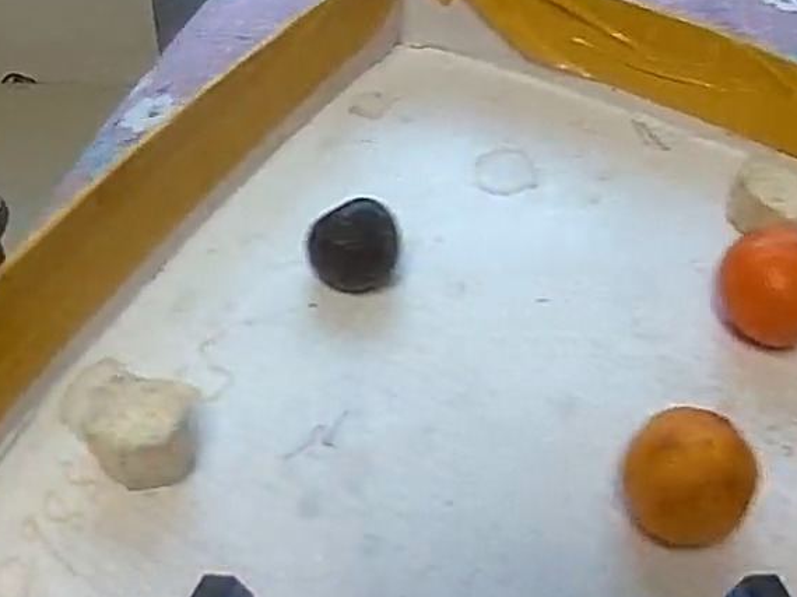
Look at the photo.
Q: how wide the dark fruit @ (354, 243) is (cm)?
A: roughly 2.5 centimeters
Q: For this image, determine the depth of the dark fruit @ (354, 243). (Unit: cm)
A: It's about 22.8 centimeters away.
